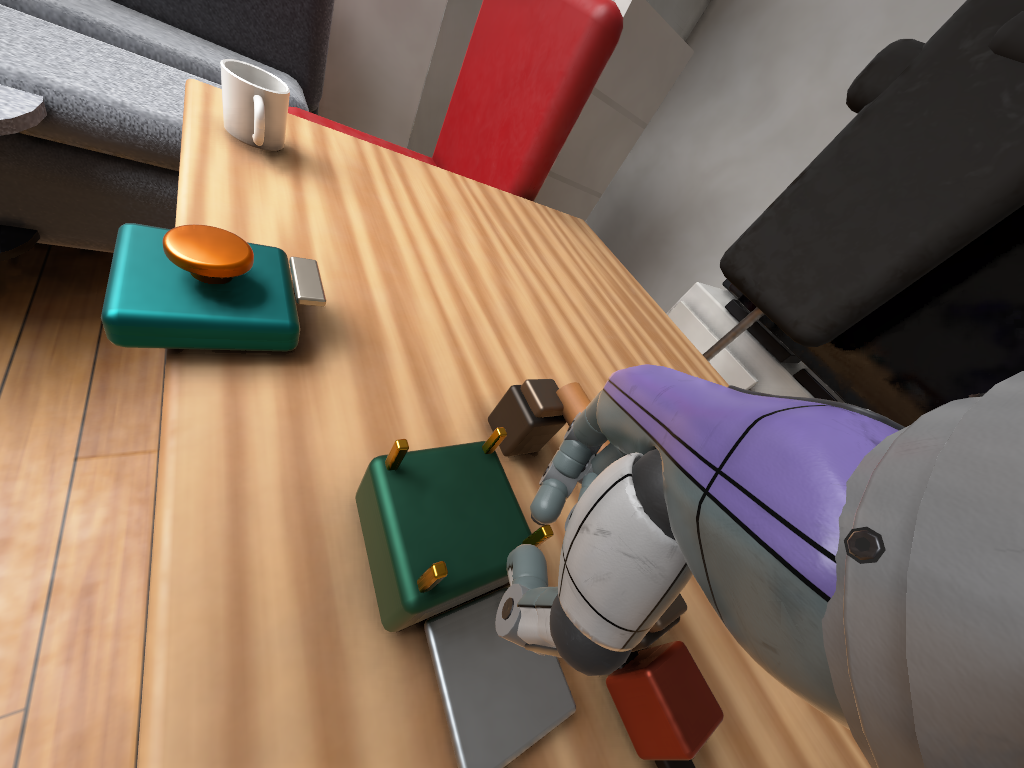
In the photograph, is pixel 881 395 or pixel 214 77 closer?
pixel 881 395

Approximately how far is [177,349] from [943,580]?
399mm

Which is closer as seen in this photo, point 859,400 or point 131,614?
point 131,614

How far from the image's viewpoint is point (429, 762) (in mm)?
209

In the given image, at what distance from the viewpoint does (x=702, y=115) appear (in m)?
2.095

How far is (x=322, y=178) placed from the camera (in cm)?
55.9

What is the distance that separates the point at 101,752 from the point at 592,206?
2.088 metres

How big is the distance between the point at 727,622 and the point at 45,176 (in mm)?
1372

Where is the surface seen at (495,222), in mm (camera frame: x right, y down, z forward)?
(-34, -333, 769)

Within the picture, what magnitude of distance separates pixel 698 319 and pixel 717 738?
1370mm

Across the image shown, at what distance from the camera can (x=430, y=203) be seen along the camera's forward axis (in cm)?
68.1

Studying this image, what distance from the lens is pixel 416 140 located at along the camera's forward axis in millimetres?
1998

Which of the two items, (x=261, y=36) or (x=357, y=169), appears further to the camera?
(x=261, y=36)

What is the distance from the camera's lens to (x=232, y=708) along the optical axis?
18.8 centimetres

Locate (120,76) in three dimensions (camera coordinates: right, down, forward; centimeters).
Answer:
(-90.4, -71.0, 86.0)

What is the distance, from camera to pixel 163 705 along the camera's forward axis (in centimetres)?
17.9

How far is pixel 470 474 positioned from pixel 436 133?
227.5 centimetres

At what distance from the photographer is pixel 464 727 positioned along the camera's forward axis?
22.0 cm

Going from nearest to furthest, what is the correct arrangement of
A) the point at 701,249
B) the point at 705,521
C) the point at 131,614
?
the point at 705,521, the point at 131,614, the point at 701,249

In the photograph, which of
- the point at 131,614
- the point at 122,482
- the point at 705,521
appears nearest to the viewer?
the point at 705,521

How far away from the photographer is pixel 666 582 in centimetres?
8.2

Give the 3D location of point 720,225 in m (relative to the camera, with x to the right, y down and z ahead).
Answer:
(1.138, -0.865, 2.034)

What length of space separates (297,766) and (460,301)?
0.455 meters
